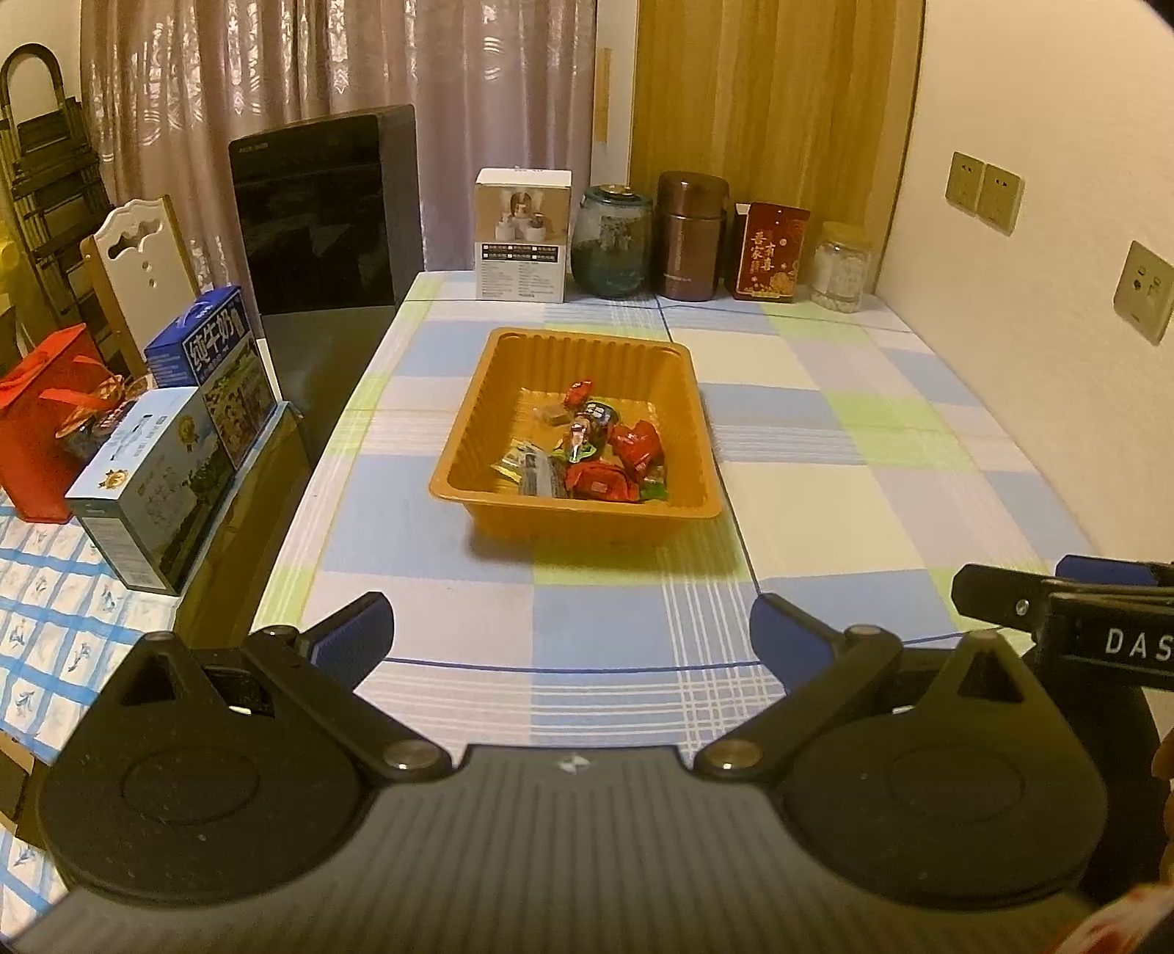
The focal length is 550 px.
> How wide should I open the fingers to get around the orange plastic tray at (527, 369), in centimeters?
21.1cm
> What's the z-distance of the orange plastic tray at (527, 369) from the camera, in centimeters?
58.9cm
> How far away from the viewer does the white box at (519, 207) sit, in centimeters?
69.1cm
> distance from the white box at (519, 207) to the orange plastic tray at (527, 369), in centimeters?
26.9cm
